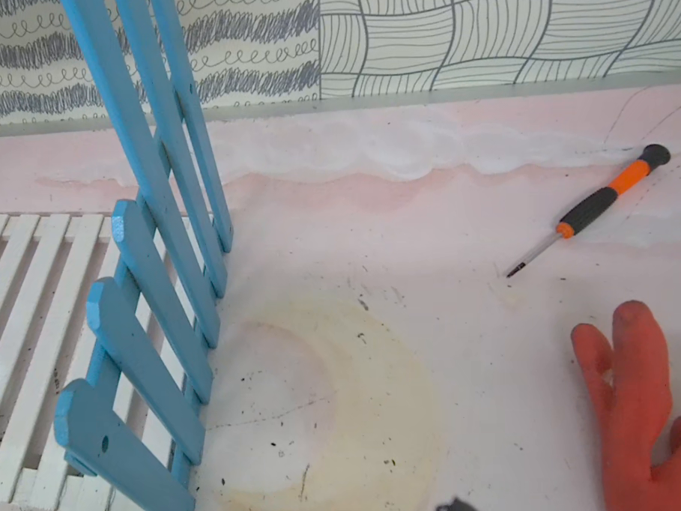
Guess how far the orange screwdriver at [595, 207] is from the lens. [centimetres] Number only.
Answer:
39.8
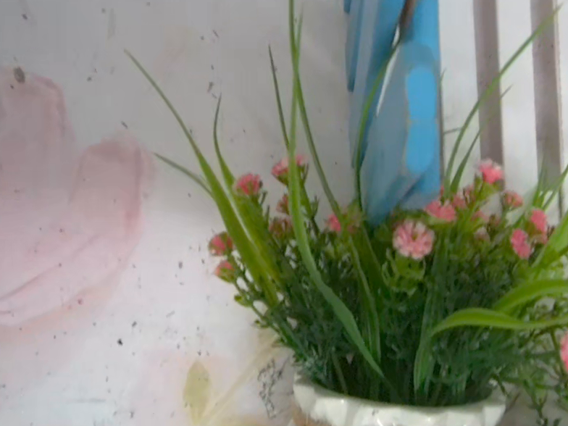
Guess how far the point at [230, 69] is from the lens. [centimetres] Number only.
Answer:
25.2
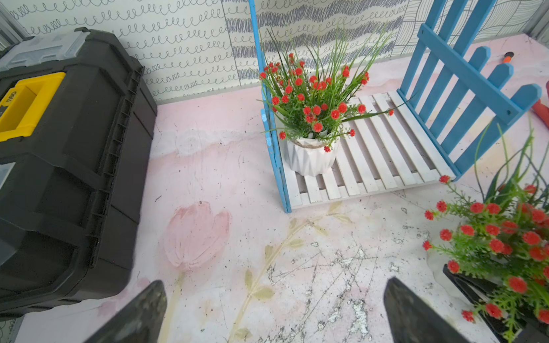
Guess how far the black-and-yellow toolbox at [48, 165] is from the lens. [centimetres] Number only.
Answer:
24.4
